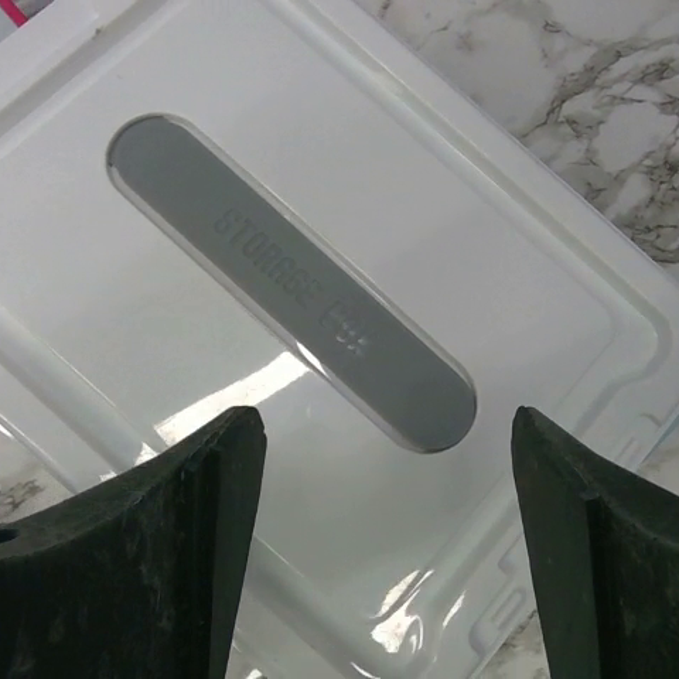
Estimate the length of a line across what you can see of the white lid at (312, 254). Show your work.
Real size ~ 18.8 cm
Opposite edges: (103, 477), (461, 97)
Size in the image = sqrt((461 - 103)**2 + (477 - 97)**2) = 522 px
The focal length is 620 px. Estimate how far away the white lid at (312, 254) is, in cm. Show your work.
Depth = focal length * real size / size in the image = 620 * 18.8 / 522 = 22.3 cm
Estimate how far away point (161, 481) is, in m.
0.10
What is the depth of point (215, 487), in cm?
11.2
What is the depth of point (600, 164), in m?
0.41
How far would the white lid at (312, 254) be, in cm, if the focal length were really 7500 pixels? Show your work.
Depth = focal length * real size / size in the image = 7500 * 18.8 / 522 = 270.1 cm
